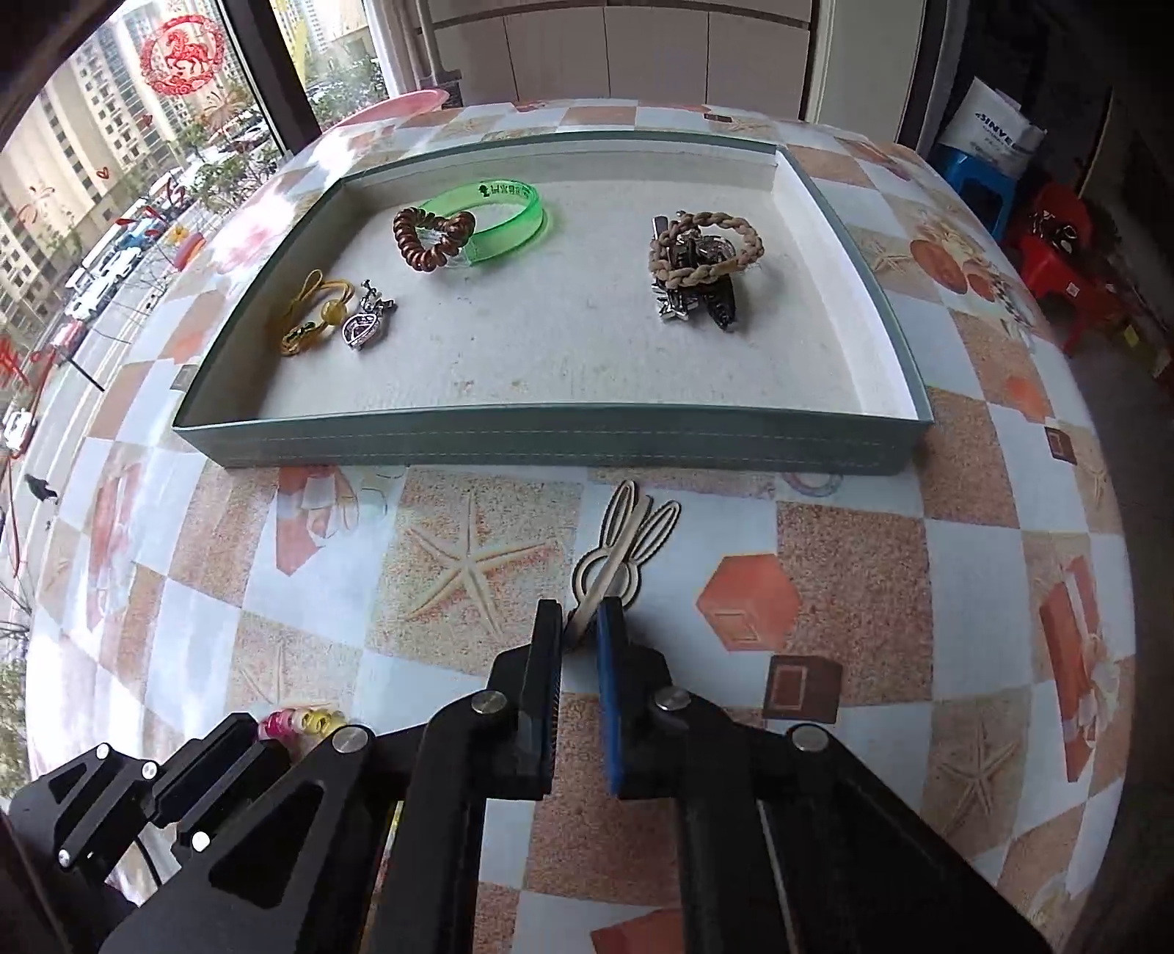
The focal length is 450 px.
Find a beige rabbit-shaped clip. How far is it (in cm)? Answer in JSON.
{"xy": [629, 534], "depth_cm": 14.0}
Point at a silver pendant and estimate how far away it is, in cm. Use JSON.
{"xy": [373, 312], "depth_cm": 18.3}
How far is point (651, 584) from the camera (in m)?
0.133
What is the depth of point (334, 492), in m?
0.157
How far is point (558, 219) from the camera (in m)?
0.208
